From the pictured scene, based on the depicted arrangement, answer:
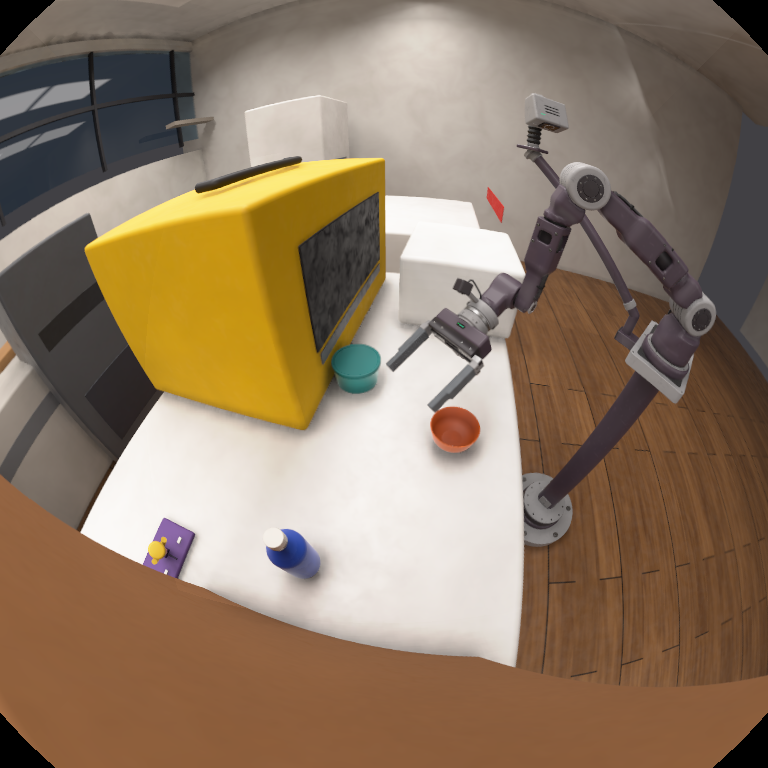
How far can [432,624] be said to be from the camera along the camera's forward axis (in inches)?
14.38

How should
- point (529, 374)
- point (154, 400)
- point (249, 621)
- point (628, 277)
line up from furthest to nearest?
point (628, 277) > point (529, 374) > point (154, 400) > point (249, 621)

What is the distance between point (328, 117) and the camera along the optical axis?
180.4 cm

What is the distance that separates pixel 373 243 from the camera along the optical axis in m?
0.835

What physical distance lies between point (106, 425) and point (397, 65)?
384.6 cm

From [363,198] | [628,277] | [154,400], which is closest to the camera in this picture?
[363,198]

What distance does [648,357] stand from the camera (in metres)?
0.457

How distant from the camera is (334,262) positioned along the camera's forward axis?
1.942 feet

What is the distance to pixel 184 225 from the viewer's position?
1.072ft

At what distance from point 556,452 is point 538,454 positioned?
0.116 metres

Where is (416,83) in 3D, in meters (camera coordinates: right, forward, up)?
(0.326, 1.983, 3.019)

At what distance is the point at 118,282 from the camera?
0.437 meters

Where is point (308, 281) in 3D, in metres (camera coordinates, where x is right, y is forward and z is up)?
(-0.132, 0.500, 0.179)

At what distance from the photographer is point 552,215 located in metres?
0.368

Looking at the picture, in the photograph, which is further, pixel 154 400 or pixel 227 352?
pixel 154 400

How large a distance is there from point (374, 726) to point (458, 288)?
517mm

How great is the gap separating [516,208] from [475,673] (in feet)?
12.068

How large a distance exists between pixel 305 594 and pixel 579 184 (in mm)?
751

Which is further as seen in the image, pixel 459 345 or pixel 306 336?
pixel 306 336

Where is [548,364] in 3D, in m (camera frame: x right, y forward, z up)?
(1.144, 1.905, 0.136)

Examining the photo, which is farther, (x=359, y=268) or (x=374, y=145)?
(x=374, y=145)

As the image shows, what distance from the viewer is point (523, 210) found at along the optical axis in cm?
276.4

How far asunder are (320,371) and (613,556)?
1.521 metres
